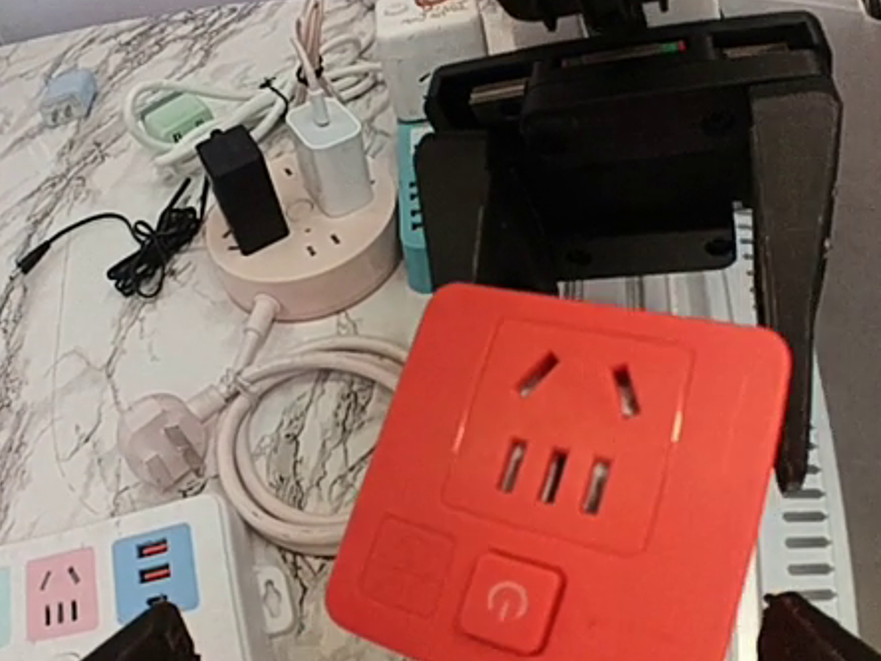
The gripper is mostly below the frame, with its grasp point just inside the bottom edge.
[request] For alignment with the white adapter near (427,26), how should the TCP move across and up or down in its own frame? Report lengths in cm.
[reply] left 2.3, up 7.8
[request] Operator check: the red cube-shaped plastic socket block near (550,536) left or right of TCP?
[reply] right
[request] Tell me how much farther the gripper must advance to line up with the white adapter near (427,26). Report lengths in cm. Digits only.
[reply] 29.0
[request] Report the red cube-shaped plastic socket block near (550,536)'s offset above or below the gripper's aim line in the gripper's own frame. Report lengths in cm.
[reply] up 2.0
